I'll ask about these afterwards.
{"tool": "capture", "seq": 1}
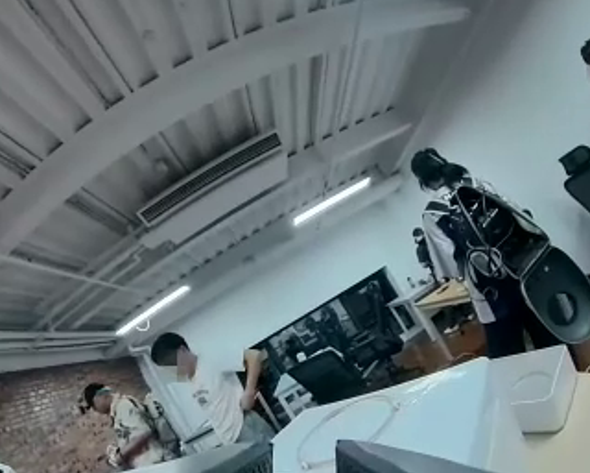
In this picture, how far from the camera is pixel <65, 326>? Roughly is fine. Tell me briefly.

Roughly 2.8 meters from the viewpoint.

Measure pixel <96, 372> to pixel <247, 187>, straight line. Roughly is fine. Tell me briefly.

3.6 meters

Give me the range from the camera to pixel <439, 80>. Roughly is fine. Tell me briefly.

Maybe 2.8 meters.

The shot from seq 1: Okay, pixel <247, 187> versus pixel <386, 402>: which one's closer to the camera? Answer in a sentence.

That's pixel <386, 402>.

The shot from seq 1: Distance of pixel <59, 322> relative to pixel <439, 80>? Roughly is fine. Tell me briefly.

Around 5.0 meters, point to point.

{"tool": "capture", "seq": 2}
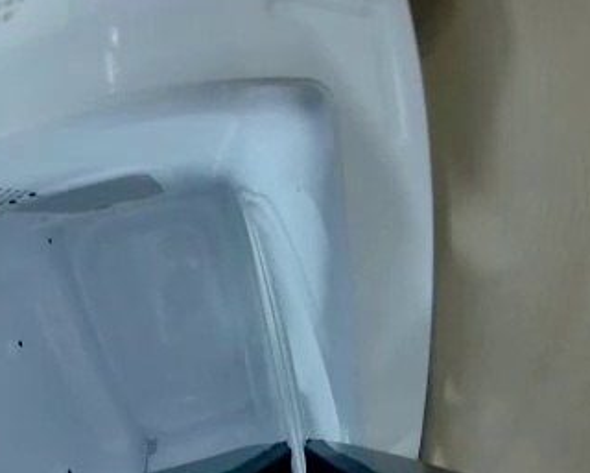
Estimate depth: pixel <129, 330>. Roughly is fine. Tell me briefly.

Roughly 0.3 meters.

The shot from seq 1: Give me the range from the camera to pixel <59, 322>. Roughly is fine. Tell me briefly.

Roughly 2.6 meters.

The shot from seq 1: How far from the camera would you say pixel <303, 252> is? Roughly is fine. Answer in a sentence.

It's 4.6 meters away.

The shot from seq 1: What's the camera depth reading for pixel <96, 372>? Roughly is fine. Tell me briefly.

3.4 meters, roughly.

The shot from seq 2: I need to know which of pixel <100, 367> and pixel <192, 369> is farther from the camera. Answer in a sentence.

Pixel <192, 369> is the farther one.

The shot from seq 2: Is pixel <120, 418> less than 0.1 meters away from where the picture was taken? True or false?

False.

